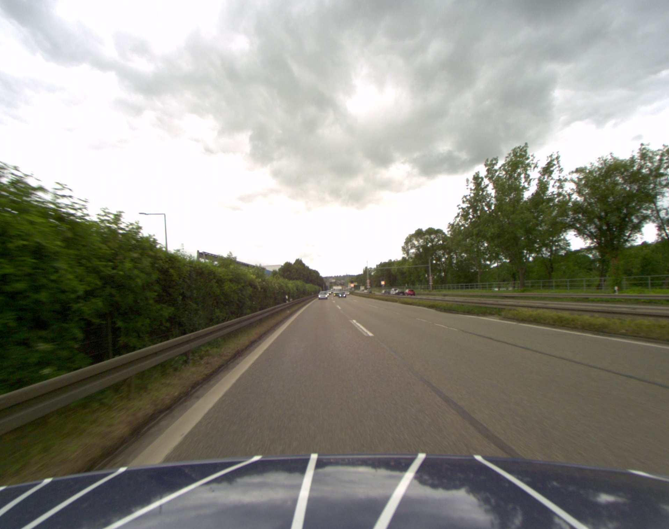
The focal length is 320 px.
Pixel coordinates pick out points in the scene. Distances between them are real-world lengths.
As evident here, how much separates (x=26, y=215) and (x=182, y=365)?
3671 millimetres

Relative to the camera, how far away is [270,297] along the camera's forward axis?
19.0m

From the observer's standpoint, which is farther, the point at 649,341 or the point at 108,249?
the point at 649,341

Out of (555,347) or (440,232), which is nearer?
(555,347)

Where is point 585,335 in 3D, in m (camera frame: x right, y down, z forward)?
(8.24, 2.40, 10.92)

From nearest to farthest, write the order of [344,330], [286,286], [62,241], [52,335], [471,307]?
[52,335], [62,241], [344,330], [471,307], [286,286]

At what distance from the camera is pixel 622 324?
35.2 feet

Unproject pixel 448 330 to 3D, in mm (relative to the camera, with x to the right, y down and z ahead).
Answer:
(4518, 2692, 12953)

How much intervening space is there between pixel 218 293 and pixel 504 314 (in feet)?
47.2

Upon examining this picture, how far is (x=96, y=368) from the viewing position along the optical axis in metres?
4.81

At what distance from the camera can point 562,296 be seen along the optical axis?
30.3m

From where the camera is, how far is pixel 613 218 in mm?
25687

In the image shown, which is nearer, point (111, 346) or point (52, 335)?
point (52, 335)

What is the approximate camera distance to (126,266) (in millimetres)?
5120

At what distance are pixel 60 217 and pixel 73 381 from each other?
225cm

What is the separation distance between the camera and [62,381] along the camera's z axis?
12.3 ft

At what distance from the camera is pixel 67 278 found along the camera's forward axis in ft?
11.7

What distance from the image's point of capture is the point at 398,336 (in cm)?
1132

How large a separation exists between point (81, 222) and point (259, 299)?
11.8 m

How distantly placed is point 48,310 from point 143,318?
8.33 ft

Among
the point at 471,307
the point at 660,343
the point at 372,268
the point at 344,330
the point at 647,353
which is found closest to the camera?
the point at 647,353

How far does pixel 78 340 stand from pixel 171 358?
1.42m

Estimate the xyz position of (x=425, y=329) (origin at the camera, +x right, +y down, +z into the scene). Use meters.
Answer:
(3.71, 2.72, 13.18)
